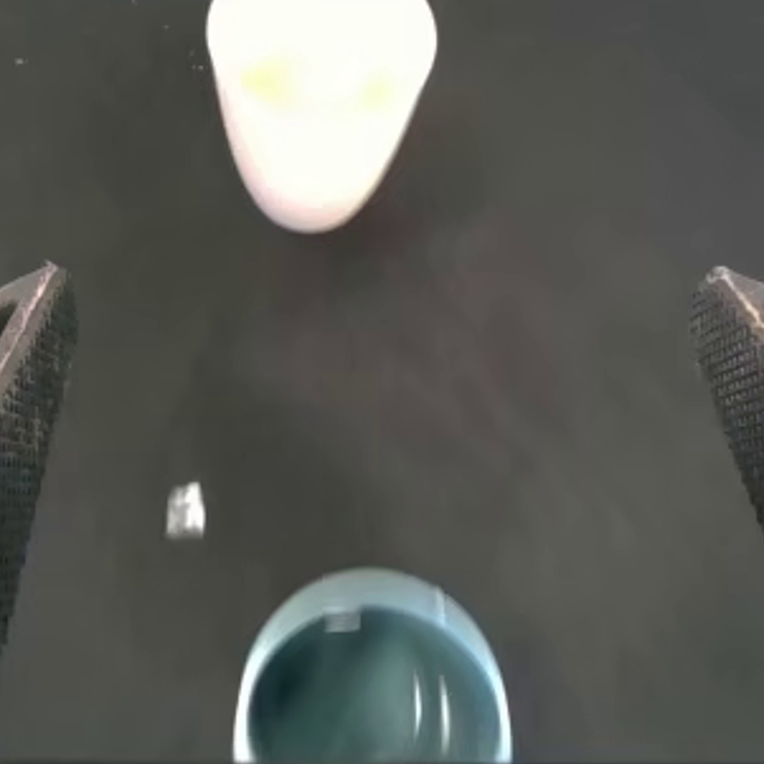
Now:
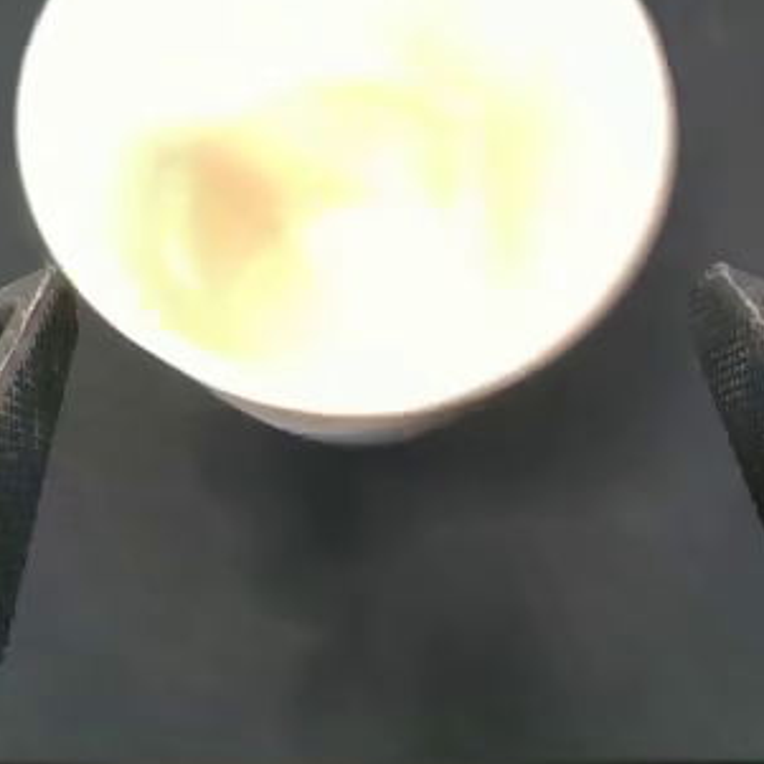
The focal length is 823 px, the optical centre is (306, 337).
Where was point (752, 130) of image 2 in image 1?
[455, 38]
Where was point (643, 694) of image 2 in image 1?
[488, 290]
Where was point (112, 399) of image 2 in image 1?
[195, 240]
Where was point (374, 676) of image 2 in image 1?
[367, 321]
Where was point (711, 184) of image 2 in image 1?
[444, 66]
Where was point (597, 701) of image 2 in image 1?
[469, 300]
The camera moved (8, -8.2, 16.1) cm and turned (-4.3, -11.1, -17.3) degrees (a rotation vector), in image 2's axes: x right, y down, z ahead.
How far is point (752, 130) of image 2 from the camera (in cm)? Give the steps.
Match in image 1: (455, 38)
Lens distortion: small
Corrected for the turn = (455, 38) rotated by (4.3, 11.1, 17.3) degrees = (736, 33)
Disparity in y = 33 − 130 = -97 px
Pixels from centre = 33 − 337 = -304 px
Depth = (focal length × move down − pixels from centre × move ahead) ÷ disparity = (823 × (-8.2) − (-304) × 16.1) ÷ (-97) = (-6748.6 − (-4894.4)) ÷ (-97) = -1854.2 ÷ (-97) = 19.1 cm
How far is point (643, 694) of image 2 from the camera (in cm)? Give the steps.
Match in image 1: (488, 290)
Lens distortion: small
Corrected for the turn = (488, 290) rotated by (4.3, 11.1, 17.3) degrees = (680, 309)
Disparity in y = 309 − 694 = -385 px
Pixels from centre = 309 − 337 = -28 px
Depth = (focal length × move down − pixels from centre × move ahead) ÷ disparity = (823 × (-8.2) − (-28) × 16.1) ÷ (-385) = (-6748.6 − (-450.8)) ÷ (-385) = -6297.8 ÷ (-385) = 16.4 cm
